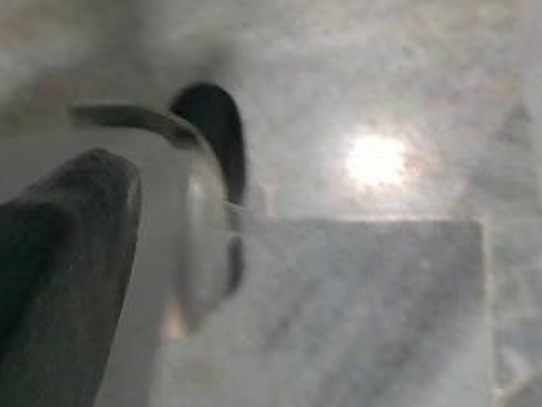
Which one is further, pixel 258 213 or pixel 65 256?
pixel 258 213

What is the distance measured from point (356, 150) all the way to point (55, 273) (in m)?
0.567

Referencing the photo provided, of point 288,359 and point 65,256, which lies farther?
point 288,359

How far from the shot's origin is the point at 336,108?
620 mm

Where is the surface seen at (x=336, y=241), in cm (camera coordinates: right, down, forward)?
(6.2, 3.5, 63.5)

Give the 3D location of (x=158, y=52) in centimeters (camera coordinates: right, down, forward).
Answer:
(-10.3, -13.9, 61.5)

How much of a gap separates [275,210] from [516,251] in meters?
0.231

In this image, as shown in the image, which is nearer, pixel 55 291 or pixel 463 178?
pixel 55 291

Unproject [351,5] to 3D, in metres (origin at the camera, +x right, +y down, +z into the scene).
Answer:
(0.075, -0.182, 0.607)

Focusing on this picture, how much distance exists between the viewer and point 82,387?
0.084m

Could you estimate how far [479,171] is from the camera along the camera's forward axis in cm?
62.6

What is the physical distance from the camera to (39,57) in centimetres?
62.0

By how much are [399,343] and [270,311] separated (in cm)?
12.6

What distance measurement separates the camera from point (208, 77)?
0.618 meters

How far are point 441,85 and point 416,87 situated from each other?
0.023m

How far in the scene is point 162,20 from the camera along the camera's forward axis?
0.611 metres

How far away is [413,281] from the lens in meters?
0.640

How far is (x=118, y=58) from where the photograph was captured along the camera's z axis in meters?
0.617

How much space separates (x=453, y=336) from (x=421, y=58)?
26.3 centimetres

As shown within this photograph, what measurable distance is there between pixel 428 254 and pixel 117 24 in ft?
1.179

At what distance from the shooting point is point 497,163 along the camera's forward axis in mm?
625
